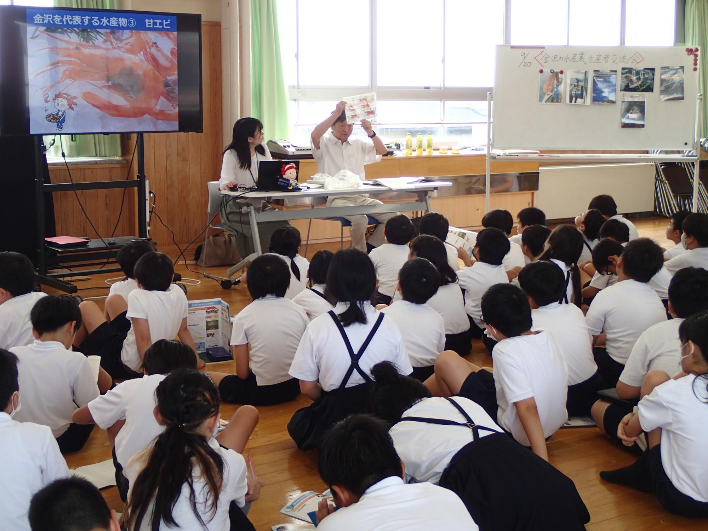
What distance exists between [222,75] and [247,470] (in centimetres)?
479

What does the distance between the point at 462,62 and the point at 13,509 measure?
7018 millimetres

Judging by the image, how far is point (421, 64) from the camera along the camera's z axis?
7.51 m

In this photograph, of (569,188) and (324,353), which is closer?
(324,353)

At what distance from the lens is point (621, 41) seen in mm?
8398

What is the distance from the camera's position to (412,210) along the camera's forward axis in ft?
17.9

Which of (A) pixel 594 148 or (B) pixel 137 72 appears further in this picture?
(A) pixel 594 148

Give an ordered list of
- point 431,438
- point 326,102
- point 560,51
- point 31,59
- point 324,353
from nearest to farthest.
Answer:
1. point 431,438
2. point 324,353
3. point 31,59
4. point 560,51
5. point 326,102

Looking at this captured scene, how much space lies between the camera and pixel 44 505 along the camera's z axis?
1.24 meters

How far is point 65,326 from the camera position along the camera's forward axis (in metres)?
2.45

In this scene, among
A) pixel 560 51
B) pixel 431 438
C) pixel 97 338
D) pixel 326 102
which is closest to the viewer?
pixel 431 438

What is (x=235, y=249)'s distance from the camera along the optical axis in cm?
588

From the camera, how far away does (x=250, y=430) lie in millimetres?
2240

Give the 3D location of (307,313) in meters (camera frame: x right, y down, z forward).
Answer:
(-0.21, 0.22, 3.25)

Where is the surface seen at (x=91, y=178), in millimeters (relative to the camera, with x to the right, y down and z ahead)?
(-2149, -710, 5801)

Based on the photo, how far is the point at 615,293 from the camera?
9.59 ft

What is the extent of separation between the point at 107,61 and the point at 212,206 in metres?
1.25

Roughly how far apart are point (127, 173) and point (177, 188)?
44 cm

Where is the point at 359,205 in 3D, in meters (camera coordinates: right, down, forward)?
(0.04, -0.44, 5.22)

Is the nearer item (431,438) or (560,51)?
(431,438)

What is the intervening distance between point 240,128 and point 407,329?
2.79m

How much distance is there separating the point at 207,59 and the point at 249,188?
6.23ft

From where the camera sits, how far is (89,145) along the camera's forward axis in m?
5.80
